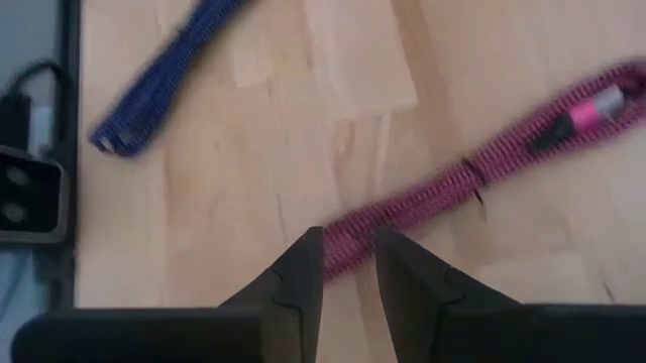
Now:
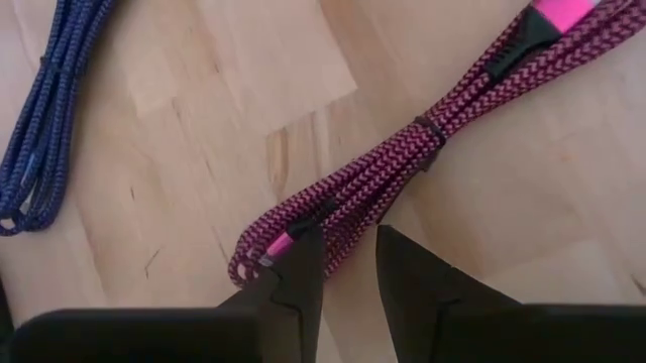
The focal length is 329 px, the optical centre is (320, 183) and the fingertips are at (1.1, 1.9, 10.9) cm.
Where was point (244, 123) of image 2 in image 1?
[322, 109]
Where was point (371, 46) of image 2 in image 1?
[435, 75]
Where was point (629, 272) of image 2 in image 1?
[602, 280]
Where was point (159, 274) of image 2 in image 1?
[221, 214]
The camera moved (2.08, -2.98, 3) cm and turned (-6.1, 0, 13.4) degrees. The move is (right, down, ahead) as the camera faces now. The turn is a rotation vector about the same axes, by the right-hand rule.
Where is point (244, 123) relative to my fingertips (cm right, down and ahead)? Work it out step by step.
Match in image 1: (322, 109)
Lens distortion: small
Corrected for the turn = (322, 109) rotated by (6.1, 0, -13.4) degrees = (300, 73)
Disparity in x = 300 - 244 = 56 px
Pixels from centre = 300 - 320 = -20 px
Depth = (focal length × move right - pixels from centre × move ahead) / disparity = (329 × 2.08 - (-20) × 3) / 56 = (684.32 - (-60)) / 56 = 744.32 / 56 = 13.3 cm
Right of the camera = (x - centre x) × depth / focal length = (244 - 320) × 13.3 / 329 = -3.1 cm
Down from the camera = (y - centre y) × depth / focal length = (123 - 183) × 13.3 / 329 = -2.4 cm
From the fingertips = (right, down, depth) - fingertips = (-3.1, -2.4, 13.3) - (1.1, 1.9, 10.9) = (-4.2, -4.3, 2.4) cm
Would closing now pinch that exact spot? no
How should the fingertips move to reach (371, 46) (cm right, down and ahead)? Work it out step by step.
Match in image 1: (435, 75)
Lens distortion: small
Corrected for the turn = (435, 75) rotated by (6.1, 0, -13.4) degrees = (407, 10)
Disparity in x = 407 - 371 = 36 px
Pixels from centre = 407 - 320 = 87 px
Depth = (focal length × move right - pixels from centre × move ahead) / disparity = (329 × 2.08 - 87 × 3) / 36 = (684.32 - 261) / 36 = 423.32 / 36 = 11.8 cm
Right of the camera = (x - centre x) × depth / focal length = (371 - 320) × 11.8 / 329 = 1.8 cm
Down from the camera = (y - centre y) × depth / focal length = (46 - 183) × 11.8 / 329 = -4.9 cm
From the fingertips = (right, down, depth) - fingertips = (1.8, -4.9, 11.8) - (1.1, 1.9, 10.9) = (0.7, -6.8, 0.9) cm
Would closing now pinch that exact spot? no
